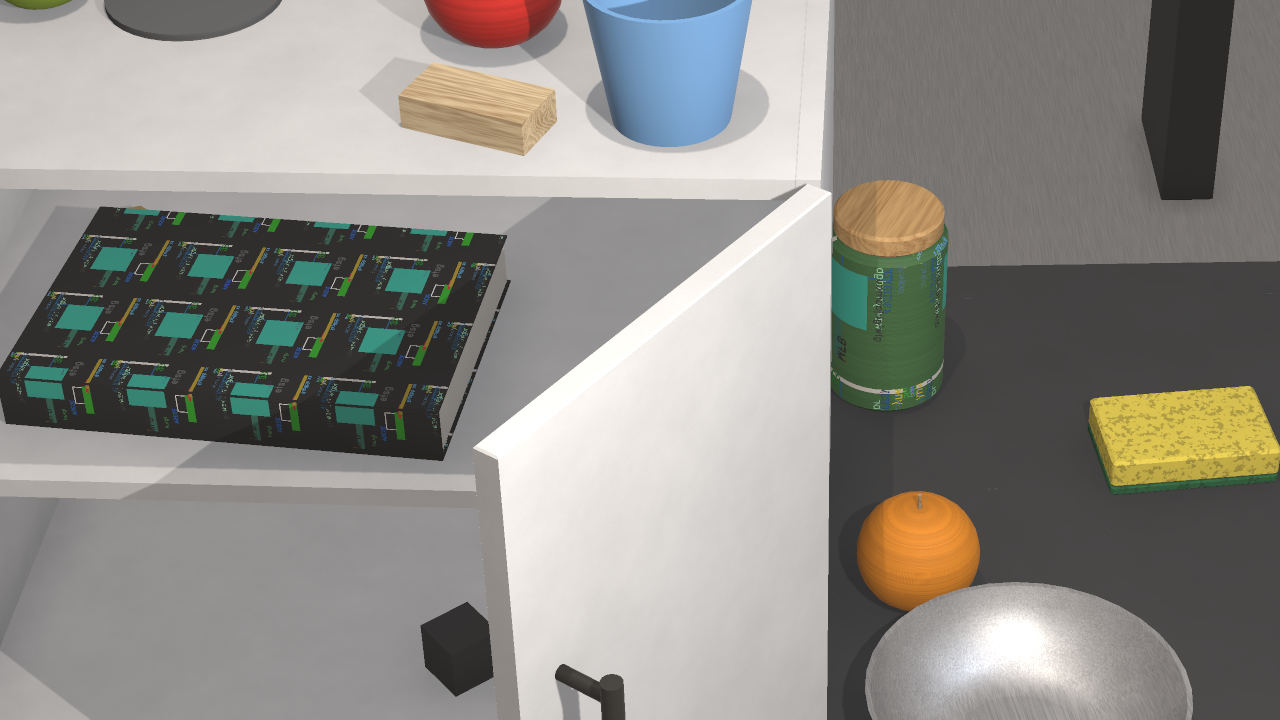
How much distance separates the camera from the block at (x=458, y=649)? Answer in metres. Just the number.
=> 1.53
How much distance separates the camera from the jar at (x=888, y=295)? Answer in metres. Just the number.
=> 1.71
How much distance separates the camera from the book at (x=260, y=333)? Answer in metres. Just the number.
=> 1.45
How much distance separates the camera from the spot at pixel (x=541, y=267)? Answer in metres. Just the number.
=> 1.55
How much distance separates the camera from the spot at pixel (x=798, y=125)? Answer in metres. Just the number.
=> 1.30
How much distance separates the camera from the spot at pixel (x=814, y=340)? Answer in metres. Just the number.
=> 1.29
Distance from the book at (x=260, y=333) to the block at (x=458, y=649)? Answer in metres. Just the number.
=> 0.22
